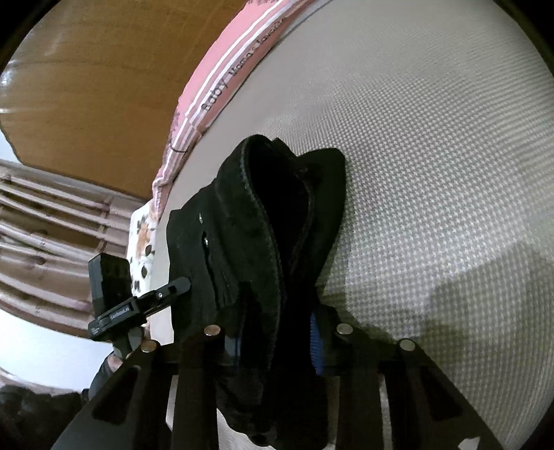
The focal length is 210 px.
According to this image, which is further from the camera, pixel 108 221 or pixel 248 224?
pixel 108 221

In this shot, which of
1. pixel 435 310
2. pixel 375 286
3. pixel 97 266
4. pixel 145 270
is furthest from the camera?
pixel 145 270

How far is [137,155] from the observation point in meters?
0.847

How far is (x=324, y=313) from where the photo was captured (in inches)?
3.61

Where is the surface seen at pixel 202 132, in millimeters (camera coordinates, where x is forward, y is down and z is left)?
(526, -286, 203)

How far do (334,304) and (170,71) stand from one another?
2.497 feet

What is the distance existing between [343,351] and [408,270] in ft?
0.152

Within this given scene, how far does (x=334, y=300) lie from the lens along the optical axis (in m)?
0.111

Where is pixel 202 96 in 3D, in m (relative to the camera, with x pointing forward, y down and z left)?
(0.413, -0.330, 0.175)

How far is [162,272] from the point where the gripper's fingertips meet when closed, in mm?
553

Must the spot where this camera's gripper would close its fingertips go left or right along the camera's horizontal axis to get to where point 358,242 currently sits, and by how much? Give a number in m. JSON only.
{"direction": "right", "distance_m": 0.044}

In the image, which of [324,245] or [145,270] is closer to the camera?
[324,245]

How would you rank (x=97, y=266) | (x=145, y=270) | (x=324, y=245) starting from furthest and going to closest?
(x=145, y=270) > (x=97, y=266) > (x=324, y=245)

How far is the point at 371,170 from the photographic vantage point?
109mm

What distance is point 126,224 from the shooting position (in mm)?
1157

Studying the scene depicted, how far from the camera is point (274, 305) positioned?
3.79 inches

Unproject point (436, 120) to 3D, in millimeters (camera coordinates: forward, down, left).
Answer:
(77, -61, -87)

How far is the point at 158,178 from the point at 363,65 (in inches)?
31.33

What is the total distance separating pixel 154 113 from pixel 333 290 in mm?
876

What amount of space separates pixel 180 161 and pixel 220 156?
38.7 centimetres

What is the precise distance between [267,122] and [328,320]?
0.227 m

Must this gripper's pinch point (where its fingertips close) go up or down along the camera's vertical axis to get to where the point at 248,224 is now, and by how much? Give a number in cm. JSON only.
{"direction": "up", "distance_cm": 4.1}

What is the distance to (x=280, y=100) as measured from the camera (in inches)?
8.75

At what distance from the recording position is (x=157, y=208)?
827 mm

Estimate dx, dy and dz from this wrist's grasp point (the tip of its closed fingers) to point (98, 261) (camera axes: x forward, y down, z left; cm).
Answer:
(8.0, 0.1, 23.5)

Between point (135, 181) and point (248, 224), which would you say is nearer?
point (248, 224)

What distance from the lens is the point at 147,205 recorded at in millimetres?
946
